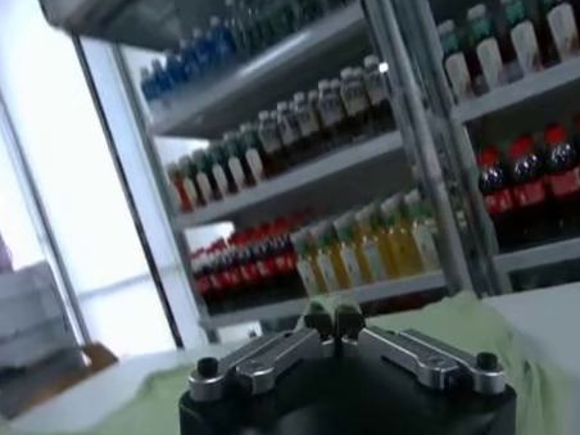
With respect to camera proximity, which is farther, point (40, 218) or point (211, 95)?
point (40, 218)

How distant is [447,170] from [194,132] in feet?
3.49

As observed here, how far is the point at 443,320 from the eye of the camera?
48.8cm

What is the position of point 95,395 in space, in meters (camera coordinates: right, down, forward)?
(-0.335, 0.309, 0.753)

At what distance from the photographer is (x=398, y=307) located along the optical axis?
1.18 metres

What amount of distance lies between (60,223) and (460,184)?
2.80m

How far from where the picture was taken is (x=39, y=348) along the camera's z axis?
300.6 centimetres

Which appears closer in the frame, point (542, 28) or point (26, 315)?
point (542, 28)

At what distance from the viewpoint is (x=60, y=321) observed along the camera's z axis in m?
3.13

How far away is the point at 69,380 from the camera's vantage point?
9.248ft

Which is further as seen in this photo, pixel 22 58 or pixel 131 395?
pixel 22 58

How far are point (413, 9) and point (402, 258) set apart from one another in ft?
1.92

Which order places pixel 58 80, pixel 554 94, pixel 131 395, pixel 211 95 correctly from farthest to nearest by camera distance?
pixel 58 80, pixel 211 95, pixel 554 94, pixel 131 395

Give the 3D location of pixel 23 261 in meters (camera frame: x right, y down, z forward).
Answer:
(-1.961, 0.326, 3.288)

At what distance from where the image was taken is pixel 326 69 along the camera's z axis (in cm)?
132.8

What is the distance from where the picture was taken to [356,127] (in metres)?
1.13

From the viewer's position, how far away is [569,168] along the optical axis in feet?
2.76

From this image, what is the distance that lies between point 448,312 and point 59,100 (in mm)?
2889

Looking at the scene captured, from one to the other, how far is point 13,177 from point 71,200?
0.63 meters

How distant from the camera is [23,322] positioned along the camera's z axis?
3.00m

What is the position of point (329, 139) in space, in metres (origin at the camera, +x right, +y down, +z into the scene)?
(0.111, -0.216, 1.181)

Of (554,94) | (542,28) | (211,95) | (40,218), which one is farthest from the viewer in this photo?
(40,218)

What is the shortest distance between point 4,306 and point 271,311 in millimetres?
2506
